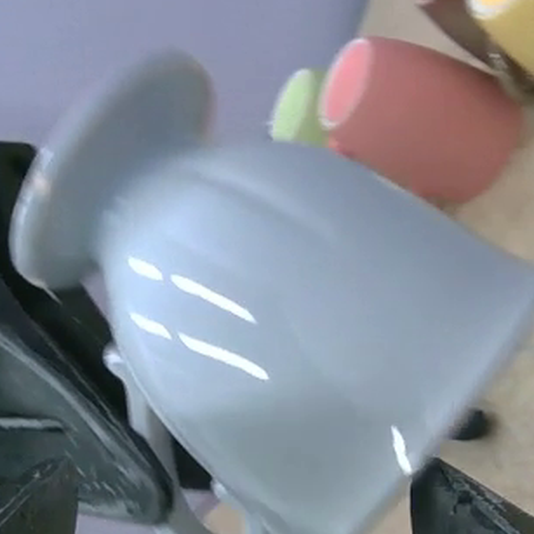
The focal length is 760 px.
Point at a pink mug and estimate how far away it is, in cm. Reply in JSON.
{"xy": [418, 113], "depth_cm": 43.7}
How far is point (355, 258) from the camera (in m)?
0.134
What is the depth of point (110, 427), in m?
0.188
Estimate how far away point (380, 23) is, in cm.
66.5
